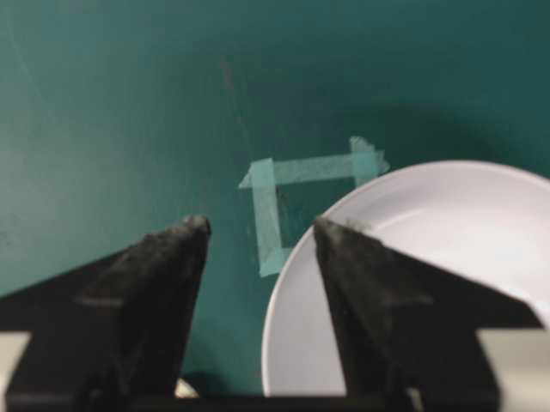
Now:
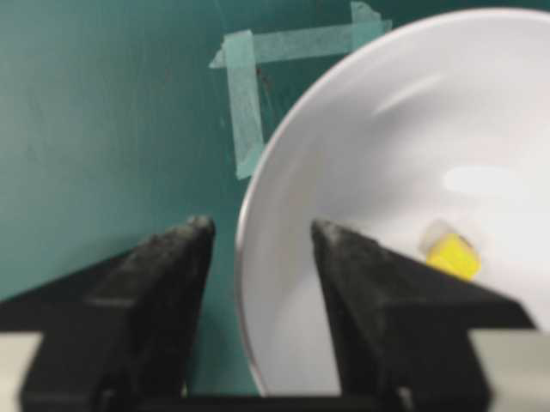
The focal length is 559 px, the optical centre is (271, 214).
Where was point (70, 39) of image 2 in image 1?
[129, 165]
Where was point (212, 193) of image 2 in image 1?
[240, 288]
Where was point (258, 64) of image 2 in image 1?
[277, 185]
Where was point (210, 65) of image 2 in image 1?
[239, 186]
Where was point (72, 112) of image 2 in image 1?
[128, 222]
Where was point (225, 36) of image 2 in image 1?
[251, 163]
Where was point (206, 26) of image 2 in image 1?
[236, 155]
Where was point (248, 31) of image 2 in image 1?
[269, 159]
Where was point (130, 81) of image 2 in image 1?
[175, 198]
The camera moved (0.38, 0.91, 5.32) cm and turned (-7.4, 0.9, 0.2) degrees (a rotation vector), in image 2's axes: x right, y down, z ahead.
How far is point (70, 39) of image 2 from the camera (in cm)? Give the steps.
Match in image 1: (129, 165)
Lens distortion: small
Without the rotation = (129, 165) rotated by (7.4, -0.9, -0.2) degrees = (116, 91)
Disparity in y = 91 − 39 = 52 px
Pixels from centre = 91 − 214 = -123 px
Depth = (focal length × move down − pixels from centre × move ahead) / disparity = (559 × 0.91 − (-123) × 5.32) / 52 = (508.69 − (-654.36)) / 52 = 1163.05 / 52 = 22.4 cm
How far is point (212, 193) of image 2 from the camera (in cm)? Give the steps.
Match in image 1: (240, 288)
Lens distortion: small
Without the rotation = (240, 288) rotated by (7.4, -0.9, -0.2) degrees = (232, 216)
Disparity in y = 216 − 193 = 23 px
Pixels from centre = 216 − 214 = 2 px
Depth = (focal length × move down − pixels from centre × move ahead) / disparity = (559 × 0.91 − 2 × 5.32) / 23 = (508.69 − 10.64) / 23 = 498.05 / 23 = 21.7 cm
